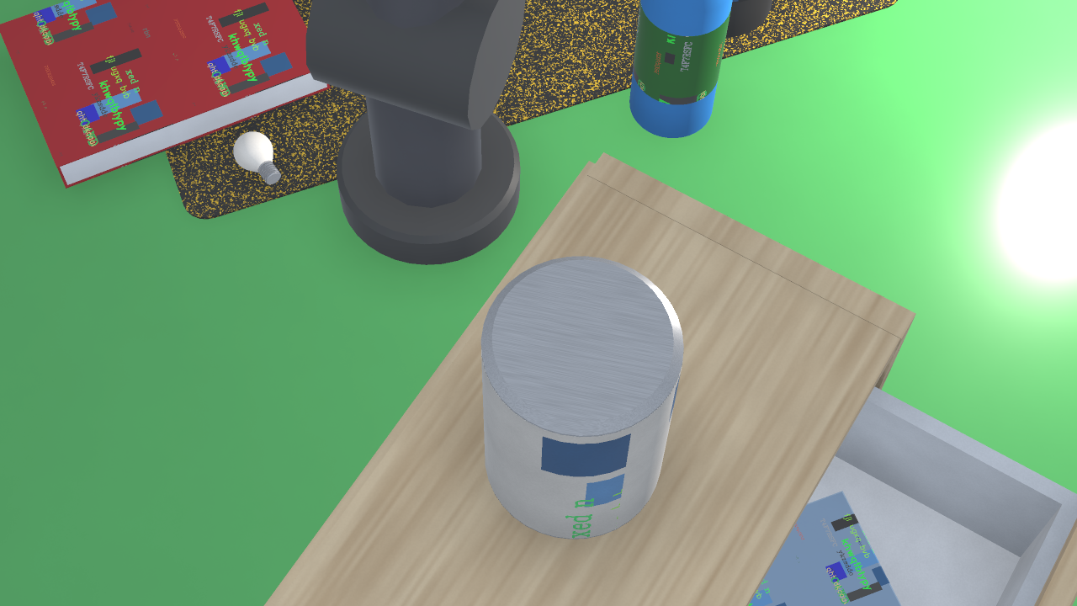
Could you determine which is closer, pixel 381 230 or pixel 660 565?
pixel 660 565

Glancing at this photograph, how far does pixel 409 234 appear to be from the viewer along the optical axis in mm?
1069

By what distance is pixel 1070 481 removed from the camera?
3.384ft

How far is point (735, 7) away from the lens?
1.17m

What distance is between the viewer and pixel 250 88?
3.724 ft

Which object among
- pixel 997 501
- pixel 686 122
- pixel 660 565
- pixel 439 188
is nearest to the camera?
pixel 660 565

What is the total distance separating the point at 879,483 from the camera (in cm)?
78.8

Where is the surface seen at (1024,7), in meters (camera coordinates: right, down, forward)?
(0.365, -0.222, 1.218)

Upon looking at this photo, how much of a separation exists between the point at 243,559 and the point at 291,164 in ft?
0.95

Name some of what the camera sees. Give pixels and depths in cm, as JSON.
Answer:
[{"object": "bulb", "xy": [257, 156], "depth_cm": 111.3}]

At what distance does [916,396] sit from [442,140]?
350 millimetres

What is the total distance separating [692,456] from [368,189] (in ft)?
1.51

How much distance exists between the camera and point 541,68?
118.1 centimetres

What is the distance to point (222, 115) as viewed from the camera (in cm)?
114.0

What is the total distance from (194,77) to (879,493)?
0.59m

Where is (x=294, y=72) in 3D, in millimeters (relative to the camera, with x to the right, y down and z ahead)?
(-172, -162, 1142)

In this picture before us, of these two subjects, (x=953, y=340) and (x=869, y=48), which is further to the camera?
(x=869, y=48)

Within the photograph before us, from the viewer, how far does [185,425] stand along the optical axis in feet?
3.42
